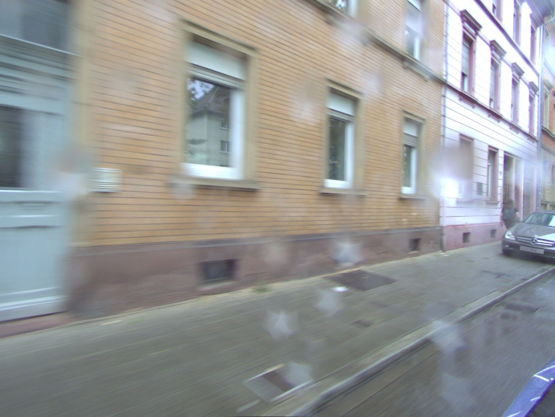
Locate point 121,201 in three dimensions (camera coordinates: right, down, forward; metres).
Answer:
(-1.80, -0.08, 3.94)

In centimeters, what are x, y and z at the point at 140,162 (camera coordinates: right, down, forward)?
(-164, -53, 408)

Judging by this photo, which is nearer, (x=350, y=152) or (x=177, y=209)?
(x=177, y=209)

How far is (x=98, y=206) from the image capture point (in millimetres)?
3765

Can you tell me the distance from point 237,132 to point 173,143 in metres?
1.23

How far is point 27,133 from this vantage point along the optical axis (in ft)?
11.5

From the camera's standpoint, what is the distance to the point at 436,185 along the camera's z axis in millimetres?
9720

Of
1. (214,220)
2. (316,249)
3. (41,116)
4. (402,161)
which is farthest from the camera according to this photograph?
(402,161)

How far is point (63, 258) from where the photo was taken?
143 inches

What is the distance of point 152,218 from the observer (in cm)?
419

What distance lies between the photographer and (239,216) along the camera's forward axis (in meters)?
5.09

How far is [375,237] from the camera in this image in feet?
24.4

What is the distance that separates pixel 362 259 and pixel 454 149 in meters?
5.62

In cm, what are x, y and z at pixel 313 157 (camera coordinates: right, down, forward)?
(63, -87, 615)

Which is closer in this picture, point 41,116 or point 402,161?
point 41,116

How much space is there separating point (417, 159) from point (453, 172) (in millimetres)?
1911

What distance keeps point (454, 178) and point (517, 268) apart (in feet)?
10.7

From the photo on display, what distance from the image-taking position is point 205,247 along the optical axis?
457 centimetres

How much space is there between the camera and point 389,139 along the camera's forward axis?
7941 millimetres

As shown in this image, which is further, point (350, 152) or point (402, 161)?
point (402, 161)

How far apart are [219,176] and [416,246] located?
20.3ft

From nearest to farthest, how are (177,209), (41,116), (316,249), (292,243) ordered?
(41,116) → (177,209) → (292,243) → (316,249)

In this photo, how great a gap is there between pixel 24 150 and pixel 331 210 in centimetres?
475
